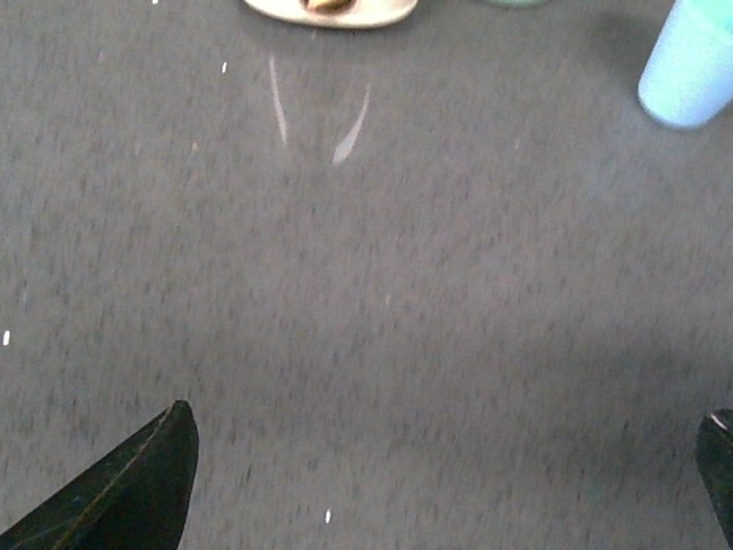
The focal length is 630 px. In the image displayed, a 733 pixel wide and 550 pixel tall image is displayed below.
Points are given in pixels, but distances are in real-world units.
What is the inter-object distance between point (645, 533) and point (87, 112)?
0.393 metres

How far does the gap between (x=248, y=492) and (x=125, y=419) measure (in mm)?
69

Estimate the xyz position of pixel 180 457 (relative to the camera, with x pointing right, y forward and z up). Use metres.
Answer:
(-0.028, 0.094, -0.027)

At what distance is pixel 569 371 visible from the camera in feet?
1.106

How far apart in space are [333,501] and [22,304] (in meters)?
0.187

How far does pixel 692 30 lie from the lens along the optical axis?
385mm

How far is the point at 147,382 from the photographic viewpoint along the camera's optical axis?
311 mm

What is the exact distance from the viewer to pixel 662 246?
389 millimetres

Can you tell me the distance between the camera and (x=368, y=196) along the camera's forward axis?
384 mm

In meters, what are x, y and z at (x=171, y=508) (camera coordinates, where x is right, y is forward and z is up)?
(-0.028, 0.090, -0.034)

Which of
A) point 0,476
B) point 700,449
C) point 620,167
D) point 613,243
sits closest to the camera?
point 700,449

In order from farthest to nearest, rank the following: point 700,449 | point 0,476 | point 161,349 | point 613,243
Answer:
point 613,243 > point 161,349 > point 0,476 > point 700,449

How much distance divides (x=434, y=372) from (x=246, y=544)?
12.4 cm

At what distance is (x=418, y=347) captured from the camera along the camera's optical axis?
0.335 meters

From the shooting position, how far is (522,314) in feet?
1.156

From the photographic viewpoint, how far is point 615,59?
47.6 centimetres

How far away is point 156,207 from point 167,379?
0.347 feet

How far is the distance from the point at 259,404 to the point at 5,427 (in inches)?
4.58

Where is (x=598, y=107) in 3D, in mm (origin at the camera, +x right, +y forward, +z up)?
(165, 447, 119)

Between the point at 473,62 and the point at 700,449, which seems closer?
the point at 700,449

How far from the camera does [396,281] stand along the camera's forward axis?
1.163ft

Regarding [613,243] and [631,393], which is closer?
[631,393]

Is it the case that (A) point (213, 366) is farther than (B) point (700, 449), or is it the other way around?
(A) point (213, 366)
